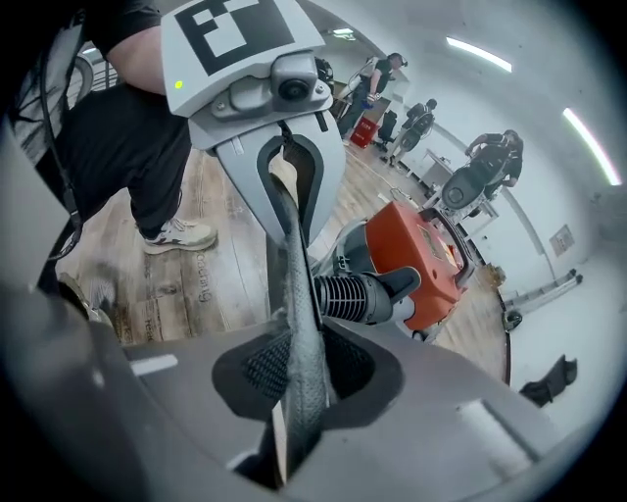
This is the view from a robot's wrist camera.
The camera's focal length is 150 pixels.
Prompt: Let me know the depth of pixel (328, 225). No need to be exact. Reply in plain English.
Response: It's about 78 centimeters away.

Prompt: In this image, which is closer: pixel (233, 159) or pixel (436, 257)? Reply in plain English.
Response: The closer one is pixel (233, 159).

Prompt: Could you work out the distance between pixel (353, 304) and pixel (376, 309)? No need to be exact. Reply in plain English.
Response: Roughly 3 centimeters in a straight line.

